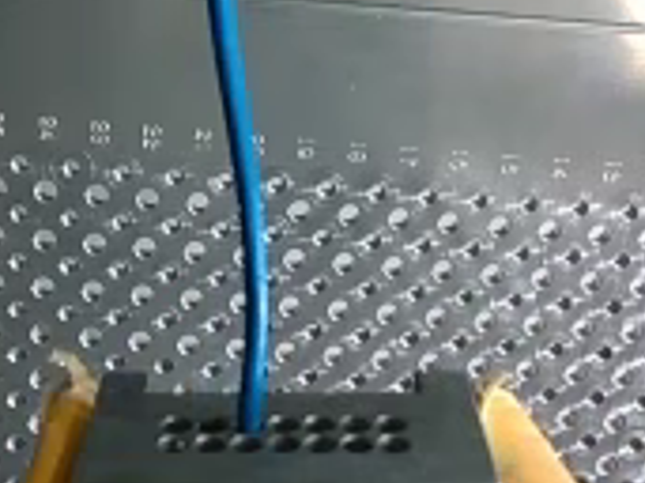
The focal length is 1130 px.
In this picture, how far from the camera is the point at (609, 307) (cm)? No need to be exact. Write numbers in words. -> forty-seven centimetres
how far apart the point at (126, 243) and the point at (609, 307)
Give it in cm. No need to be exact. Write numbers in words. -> twenty centimetres
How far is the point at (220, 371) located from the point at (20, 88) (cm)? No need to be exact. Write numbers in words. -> fourteen centimetres
